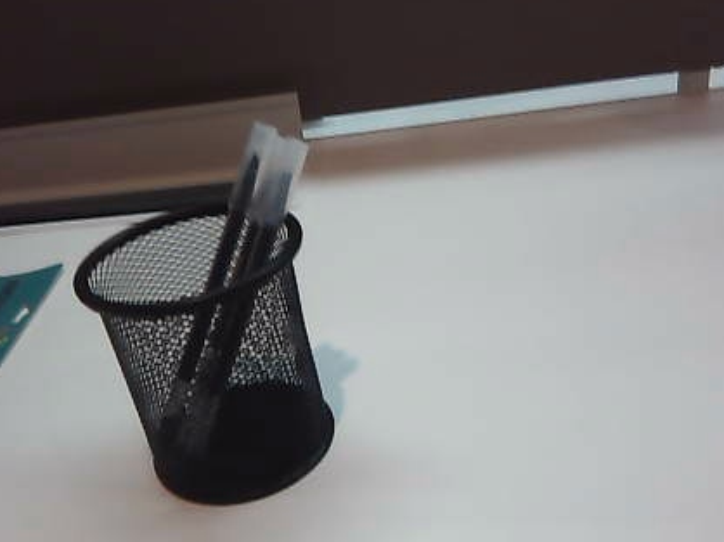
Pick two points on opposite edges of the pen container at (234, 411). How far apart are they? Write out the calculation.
True size: about 12.7 cm
Edges: (180, 213), (228, 502)
Size in pixels = sqrt((228 - 180)^2 + (502 - 213)^2) = 293 px
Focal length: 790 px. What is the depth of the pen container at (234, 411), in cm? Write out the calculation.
Depth = focal length * true size / size in pixels = 790 * 12.7 / 293 = 34.2 cm
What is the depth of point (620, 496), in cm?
29.6
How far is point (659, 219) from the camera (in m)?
0.48
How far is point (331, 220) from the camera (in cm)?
56.0
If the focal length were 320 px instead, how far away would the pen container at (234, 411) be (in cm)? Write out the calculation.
Depth = focal length * true size / size in pixels = 320 * 12.7 / 293 = 13.9 cm
